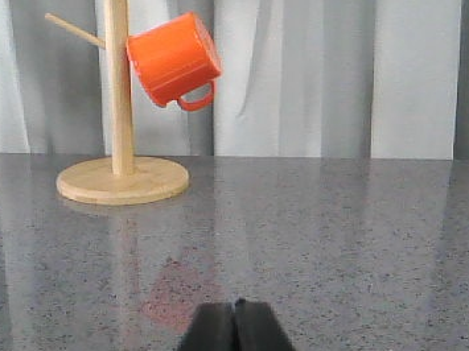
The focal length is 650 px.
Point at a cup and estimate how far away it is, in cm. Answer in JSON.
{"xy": [175, 57], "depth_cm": 59.5}
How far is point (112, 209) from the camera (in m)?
0.598
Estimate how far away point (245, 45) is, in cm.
72.9
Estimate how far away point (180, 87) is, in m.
0.611
